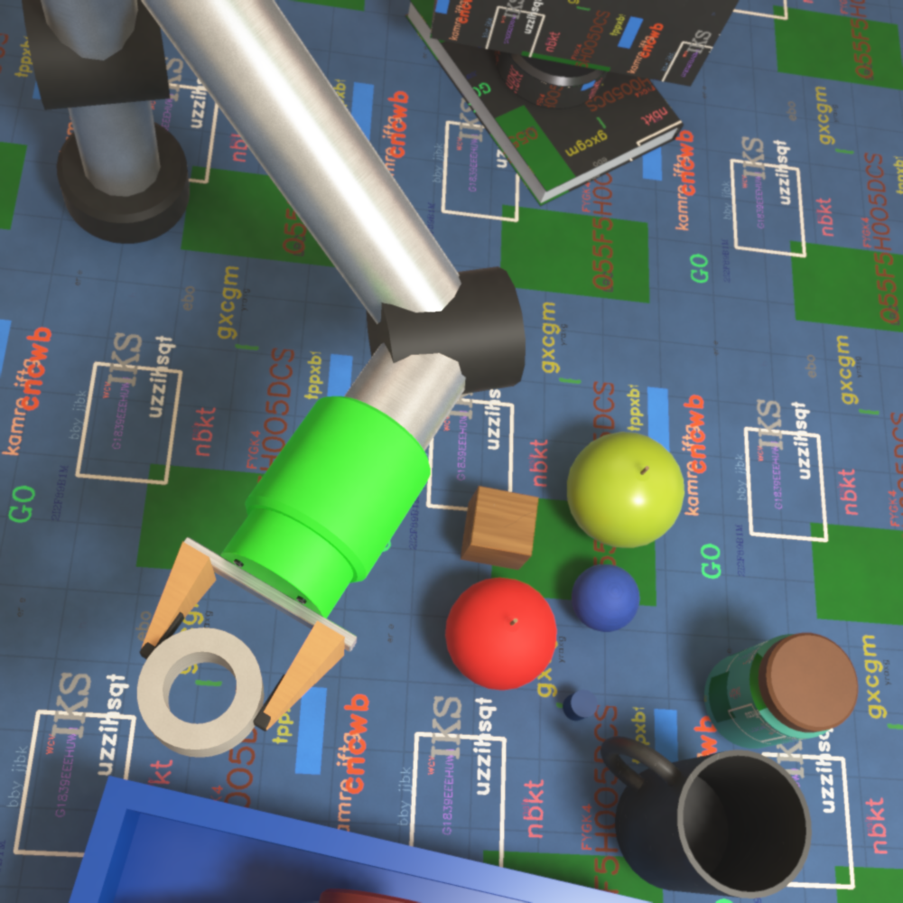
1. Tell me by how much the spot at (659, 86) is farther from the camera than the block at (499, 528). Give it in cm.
18.4
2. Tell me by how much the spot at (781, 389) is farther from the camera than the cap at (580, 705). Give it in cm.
12.1
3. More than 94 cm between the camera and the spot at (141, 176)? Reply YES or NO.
NO
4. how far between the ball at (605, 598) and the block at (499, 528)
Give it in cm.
7.8
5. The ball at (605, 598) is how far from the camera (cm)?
68.7
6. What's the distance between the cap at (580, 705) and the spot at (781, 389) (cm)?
28.3
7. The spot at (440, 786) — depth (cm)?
67.4
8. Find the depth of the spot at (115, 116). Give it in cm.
65.4
